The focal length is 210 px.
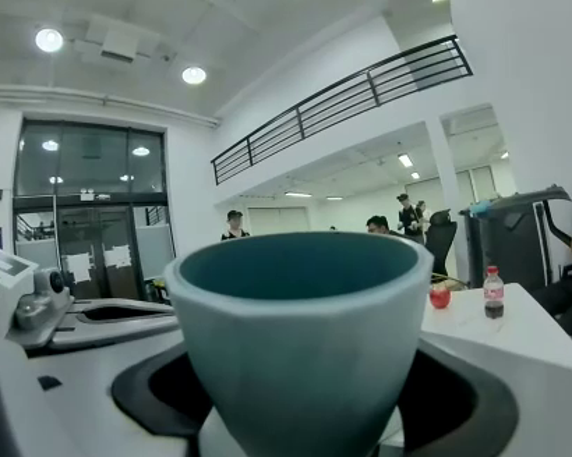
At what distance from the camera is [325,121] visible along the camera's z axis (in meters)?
3.635

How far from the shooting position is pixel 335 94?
11.258 feet

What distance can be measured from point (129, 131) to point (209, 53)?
2.875 metres

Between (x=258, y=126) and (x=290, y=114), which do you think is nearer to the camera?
(x=290, y=114)

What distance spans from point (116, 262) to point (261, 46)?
5.908 m

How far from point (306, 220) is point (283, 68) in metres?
5.088

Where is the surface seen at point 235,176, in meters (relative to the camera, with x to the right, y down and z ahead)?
(-1.319, -1.344, 5.293)

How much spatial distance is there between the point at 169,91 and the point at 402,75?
18.476 ft

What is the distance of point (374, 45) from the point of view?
2.865 meters

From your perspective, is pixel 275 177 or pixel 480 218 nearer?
pixel 480 218

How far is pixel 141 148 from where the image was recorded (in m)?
4.916

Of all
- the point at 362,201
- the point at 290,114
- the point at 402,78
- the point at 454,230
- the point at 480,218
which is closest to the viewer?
the point at 480,218

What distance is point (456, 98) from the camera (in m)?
2.049

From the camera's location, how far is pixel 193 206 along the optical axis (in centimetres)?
549.7

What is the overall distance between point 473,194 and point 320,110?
559.4cm

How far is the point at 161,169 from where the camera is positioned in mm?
5285

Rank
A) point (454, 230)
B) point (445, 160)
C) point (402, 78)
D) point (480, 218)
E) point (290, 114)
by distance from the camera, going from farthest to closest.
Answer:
point (290, 114)
point (402, 78)
point (445, 160)
point (454, 230)
point (480, 218)

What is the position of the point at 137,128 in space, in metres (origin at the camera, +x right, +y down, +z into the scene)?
(-4.059, -2.671, 4.814)

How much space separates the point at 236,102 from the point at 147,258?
185.22 inches

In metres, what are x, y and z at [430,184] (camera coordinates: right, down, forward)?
(4.493, -1.396, 5.624)

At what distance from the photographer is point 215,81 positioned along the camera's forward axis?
4879mm

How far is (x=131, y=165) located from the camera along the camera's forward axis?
4698 millimetres

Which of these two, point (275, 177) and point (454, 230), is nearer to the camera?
point (454, 230)
